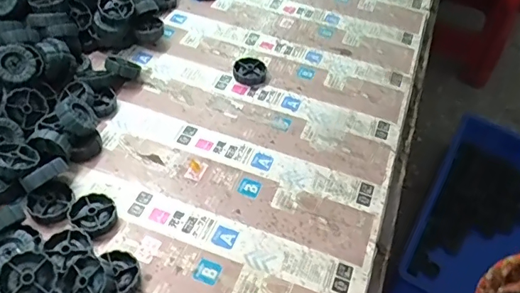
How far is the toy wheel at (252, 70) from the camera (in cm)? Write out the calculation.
Opposite edges: (232, 71), (267, 71)
Physical span: about 4.1 cm
Span in pixels = 267 - 232 = 35 px
Focal length: about 470 px
Distance from the camera = focal length * physical span / span in pixels = 470 * 4.1 / 35 = 55.1 cm
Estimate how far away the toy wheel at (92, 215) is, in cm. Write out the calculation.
Opposite edges: (75, 201), (112, 228)
Physical span: about 4.0 cm
Span in pixels = sqrt((112 - 75)^2 + (228 - 201)^2) = 46 px
Distance from the camera = focal length * physical span / span in pixels = 470 * 4.0 / 46 = 40.9 cm
